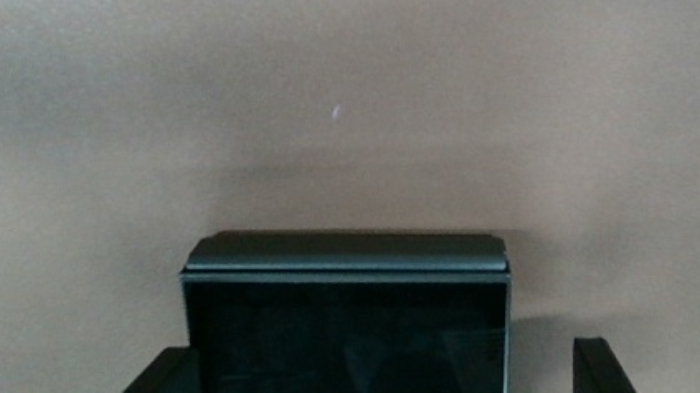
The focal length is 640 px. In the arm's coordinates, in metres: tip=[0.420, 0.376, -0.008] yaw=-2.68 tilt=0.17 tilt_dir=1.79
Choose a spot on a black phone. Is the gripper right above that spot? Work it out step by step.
Black phone: pixel (350, 365)
Spot straight below the gripper: (386, 352)
Offset right in the picture: about -0.005 m
Offset up in the picture: about 0.012 m (as if seen from straight overhead; perspective puts the point's pixel below the landing spot)
Picture right, in the arm's axes = (cos(yaw), sin(yaw)) = (cos(-2.68), sin(-2.68)) = (-0.895, -0.445)
Picture up, in the arm's axes = (-sin(yaw), cos(yaw)) = (0.445, -0.895)
Move = offset right * picture right + offset up * picture up = -0.005 * (-0.895, -0.445) + 0.012 * (0.445, -0.895) = (0.010, -0.009) m
Target = tip + move = (0.420, 0.376) + (0.010, -0.009) = (0.430, 0.367) m
Length of the move = sqrt(0.010^2 + (-0.009)^2) = 0.013 m
Lined up (within 0.02 m)? 0.013 < 0.02, so yes
